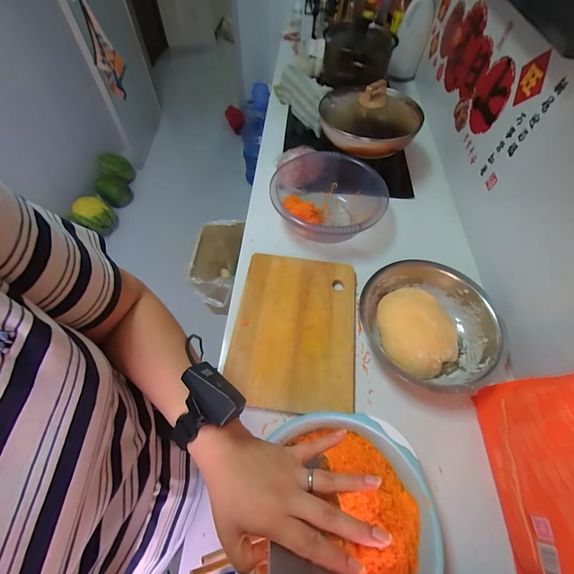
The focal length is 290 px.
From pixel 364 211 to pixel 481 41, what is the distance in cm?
55.6

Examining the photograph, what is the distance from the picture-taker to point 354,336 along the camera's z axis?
63.2cm

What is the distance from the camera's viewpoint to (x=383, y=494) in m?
0.42

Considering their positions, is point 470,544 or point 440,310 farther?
point 440,310

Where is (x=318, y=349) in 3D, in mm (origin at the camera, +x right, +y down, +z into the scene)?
(66, 130, 608)

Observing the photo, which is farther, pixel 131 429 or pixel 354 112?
pixel 354 112

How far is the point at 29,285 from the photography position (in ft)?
0.77

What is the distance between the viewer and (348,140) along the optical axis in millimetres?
774

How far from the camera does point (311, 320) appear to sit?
0.64 meters

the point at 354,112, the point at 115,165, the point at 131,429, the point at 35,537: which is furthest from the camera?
the point at 115,165

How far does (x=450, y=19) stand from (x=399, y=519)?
1.45 m

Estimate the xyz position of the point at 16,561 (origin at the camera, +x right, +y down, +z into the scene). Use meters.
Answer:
(-0.168, 0.171, 0.182)

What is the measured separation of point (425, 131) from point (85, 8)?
174.0cm

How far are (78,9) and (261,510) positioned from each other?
214.4 centimetres

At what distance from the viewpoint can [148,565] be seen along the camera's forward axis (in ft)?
1.16

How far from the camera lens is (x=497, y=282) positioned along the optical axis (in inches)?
33.26

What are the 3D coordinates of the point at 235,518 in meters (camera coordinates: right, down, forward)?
(-0.049, 0.222, 0.282)

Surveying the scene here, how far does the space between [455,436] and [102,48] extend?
2306mm

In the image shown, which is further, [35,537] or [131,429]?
[131,429]

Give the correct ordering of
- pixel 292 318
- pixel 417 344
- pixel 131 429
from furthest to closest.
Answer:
pixel 292 318 → pixel 417 344 → pixel 131 429

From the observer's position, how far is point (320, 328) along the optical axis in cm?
63.3

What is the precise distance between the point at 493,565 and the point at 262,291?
595 mm

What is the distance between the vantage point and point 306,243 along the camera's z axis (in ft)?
2.54
